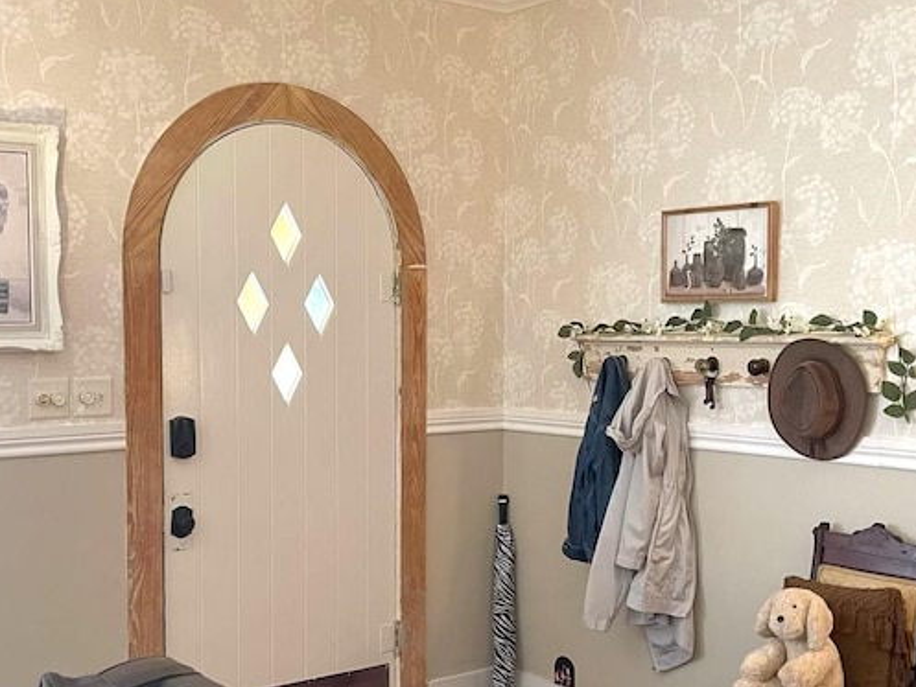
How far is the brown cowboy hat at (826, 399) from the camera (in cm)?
348.0
